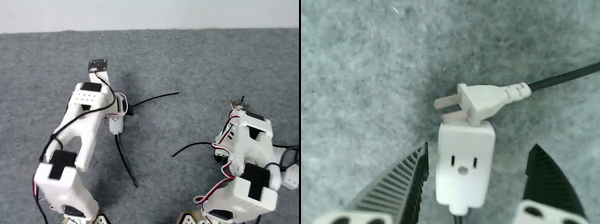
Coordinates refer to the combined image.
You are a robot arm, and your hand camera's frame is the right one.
Is the loose white two-prong plug @ (488, 100) at a shallower depth than the spot at pixel (505, 108)?
Yep.
Is the white outlet socket @ (464, 163) at less than 4 cm from the camera?
Nope.
If I'm looking through this camera, how far away is the spot at pixel (449, 22)?
11.2 cm.
Tell me if the spot at pixel (560, 98) is nearer to the camera than 20 cm.
Yep.
Depth reading at the spot at pixel (577, 60)?
12.3 cm.
How far does the camera sit from the spot at pixel (375, 166)?
13.2 cm.
